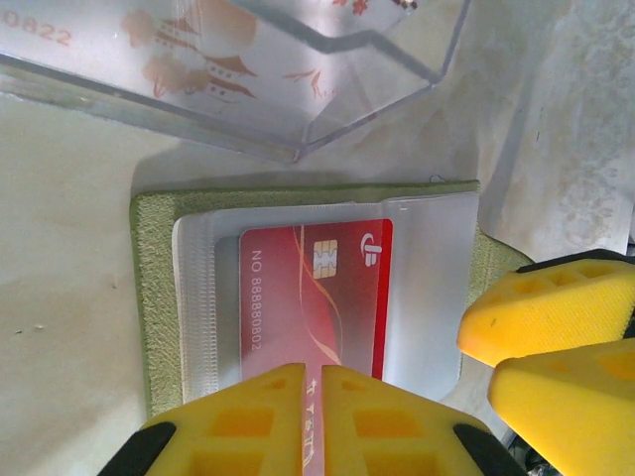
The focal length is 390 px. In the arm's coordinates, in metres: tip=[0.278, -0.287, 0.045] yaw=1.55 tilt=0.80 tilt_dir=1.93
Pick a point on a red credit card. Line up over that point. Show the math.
Red credit card: pixel (308, 288)
Spot straight below the gripper: (272, 360)
Error right in the image ≈ 0.012 m
Error up in the image ≈ 0.018 m
Image right, in the arm's axes = (cos(yaw), sin(yaw)) = (cos(1.55), sin(1.55)) = (0.021, 1.000)
Image up, in the arm's axes = (-sin(yaw), cos(yaw)) = (-1.000, 0.021)
Move = error right × image right + error up × image up = 0.012 × (0.021, 1.000) + 0.018 × (-1.000, 0.021) = (-0.018, 0.012) m
Target = tip + move = (0.278, -0.287) + (-0.018, 0.012) = (0.260, -0.275) m
Length of the move = √((-0.018)² + 0.012²) = 0.022 m
Already lined up (within 0.02 m)? 0.022 ≥ 0.02, so no
